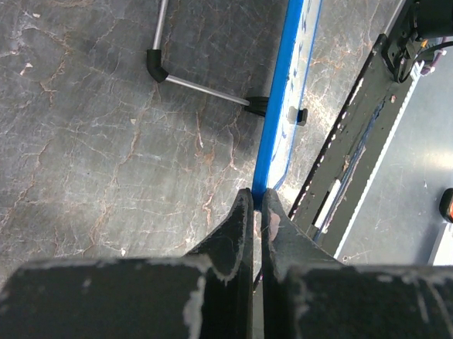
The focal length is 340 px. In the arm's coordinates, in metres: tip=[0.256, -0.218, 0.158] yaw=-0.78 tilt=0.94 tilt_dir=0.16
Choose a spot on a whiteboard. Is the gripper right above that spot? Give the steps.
Whiteboard: at (281, 115)
Going straight down, the gripper lands at: (139, 153)
Gap right in the image: about 0.005 m
Gap up in the image: about 0.036 m
Image right, in the arm's axes = (cos(yaw), sin(yaw)) = (cos(-0.78), sin(-0.78)) = (0.711, -0.703)
Image up, in the arm's axes = (-sin(yaw), cos(yaw)) = (0.703, 0.711)
Move = gap right * image right + gap up * image up = 0.005 * (0.711, -0.703) + 0.036 * (0.703, 0.711) = (0.029, 0.022) m
Target = tip + move = (0.256, -0.218) + (0.029, 0.022) = (0.285, -0.196) m
Distance to move = sqrt(0.029^2 + 0.022^2) = 0.036 m
Lined up (within 0.02 m)? 0.036 >= 0.02, so no
